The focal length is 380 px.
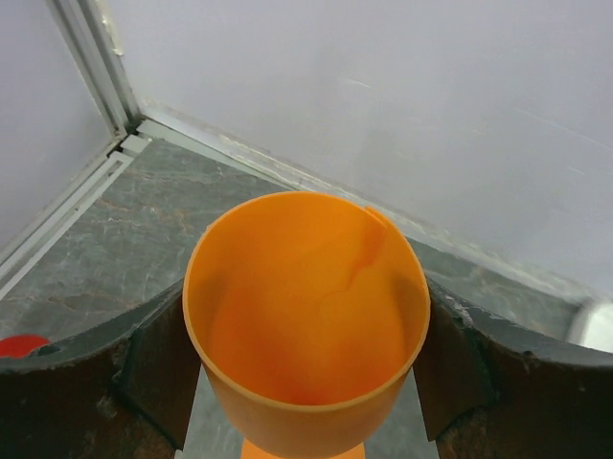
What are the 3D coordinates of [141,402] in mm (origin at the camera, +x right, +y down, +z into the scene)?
(-38, 38, 81)

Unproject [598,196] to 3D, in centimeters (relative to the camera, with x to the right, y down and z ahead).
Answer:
(20.4, -2.3, 26.4)

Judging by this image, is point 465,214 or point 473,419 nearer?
point 473,419

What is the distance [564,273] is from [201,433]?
1.095ft

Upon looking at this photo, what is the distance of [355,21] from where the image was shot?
0.827 ft

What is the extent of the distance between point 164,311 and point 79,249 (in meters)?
0.297

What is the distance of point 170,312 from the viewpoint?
4.04 inches

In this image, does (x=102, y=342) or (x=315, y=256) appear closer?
(x=102, y=342)

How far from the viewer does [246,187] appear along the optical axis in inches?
15.48

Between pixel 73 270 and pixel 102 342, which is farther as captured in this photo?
pixel 73 270

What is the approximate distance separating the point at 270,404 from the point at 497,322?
5.9 centimetres

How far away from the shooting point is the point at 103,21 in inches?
14.06

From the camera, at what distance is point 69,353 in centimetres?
7.4

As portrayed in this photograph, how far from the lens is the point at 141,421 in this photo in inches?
3.21

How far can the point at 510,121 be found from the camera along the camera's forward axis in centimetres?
25.5

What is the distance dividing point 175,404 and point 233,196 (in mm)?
300

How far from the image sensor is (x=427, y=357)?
0.106 meters

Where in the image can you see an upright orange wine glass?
(306,316)
